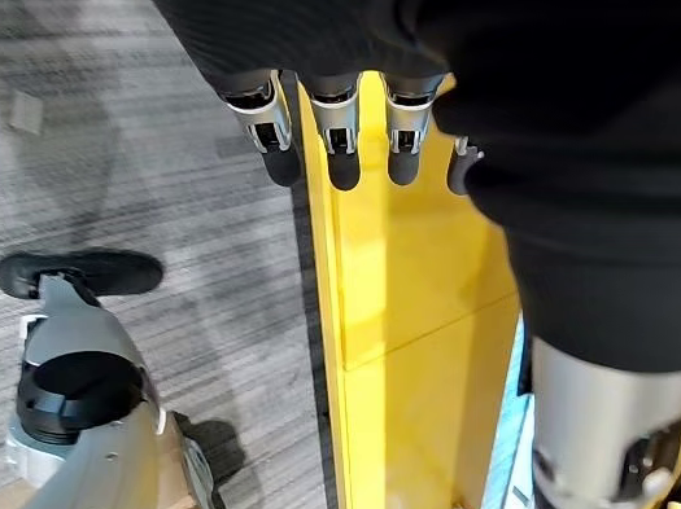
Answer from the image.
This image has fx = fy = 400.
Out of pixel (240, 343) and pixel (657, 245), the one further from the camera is pixel (240, 343).
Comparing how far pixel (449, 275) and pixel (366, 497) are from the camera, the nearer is pixel (449, 275).
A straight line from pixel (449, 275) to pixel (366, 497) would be 19.5 inches long.
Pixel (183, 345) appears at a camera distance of 28.8 inches.
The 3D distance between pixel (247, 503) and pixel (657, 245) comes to 43.1 inches.
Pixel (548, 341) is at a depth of 2.6 inches.
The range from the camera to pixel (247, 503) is 37.0 inches.
